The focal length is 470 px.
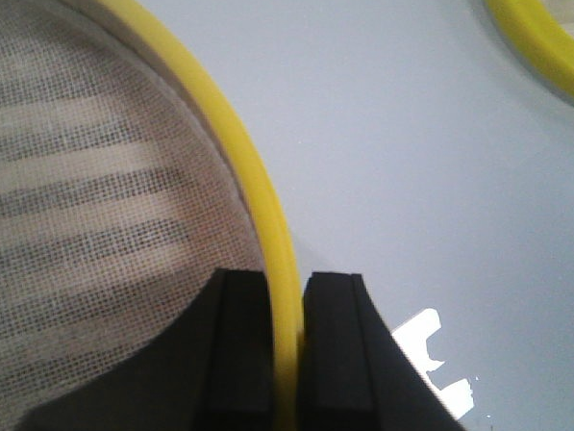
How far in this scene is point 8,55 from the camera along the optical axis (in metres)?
0.154

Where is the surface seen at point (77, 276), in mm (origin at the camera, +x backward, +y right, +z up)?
(-150, -66, -19)

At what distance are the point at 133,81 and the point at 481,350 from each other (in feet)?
0.665

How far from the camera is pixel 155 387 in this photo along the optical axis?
0.072 meters

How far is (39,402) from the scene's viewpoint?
0.462ft

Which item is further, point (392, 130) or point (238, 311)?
point (392, 130)

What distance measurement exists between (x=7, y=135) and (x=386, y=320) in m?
0.178

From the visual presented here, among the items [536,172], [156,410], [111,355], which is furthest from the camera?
[536,172]

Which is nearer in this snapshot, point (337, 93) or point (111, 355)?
point (111, 355)

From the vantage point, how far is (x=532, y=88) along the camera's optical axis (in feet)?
0.900

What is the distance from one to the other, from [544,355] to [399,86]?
0.522ft

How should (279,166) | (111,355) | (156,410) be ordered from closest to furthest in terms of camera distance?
(156,410) → (111,355) → (279,166)

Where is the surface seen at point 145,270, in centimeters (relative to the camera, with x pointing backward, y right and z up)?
(-15.2, -4.5, -1.8)

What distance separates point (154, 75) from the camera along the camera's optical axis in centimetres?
15.1

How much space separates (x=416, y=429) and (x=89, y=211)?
0.122 meters

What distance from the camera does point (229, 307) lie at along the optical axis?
0.323 feet

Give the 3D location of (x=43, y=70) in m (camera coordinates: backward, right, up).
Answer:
(-0.155, -0.080, 0.048)

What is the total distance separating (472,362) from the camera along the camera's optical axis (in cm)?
23.7

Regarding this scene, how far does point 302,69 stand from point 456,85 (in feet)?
0.292

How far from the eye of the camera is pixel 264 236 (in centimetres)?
9.8

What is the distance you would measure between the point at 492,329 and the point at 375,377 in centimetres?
18.7

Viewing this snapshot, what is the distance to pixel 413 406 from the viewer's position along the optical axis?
74mm

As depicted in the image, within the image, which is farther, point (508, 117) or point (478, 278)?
point (508, 117)
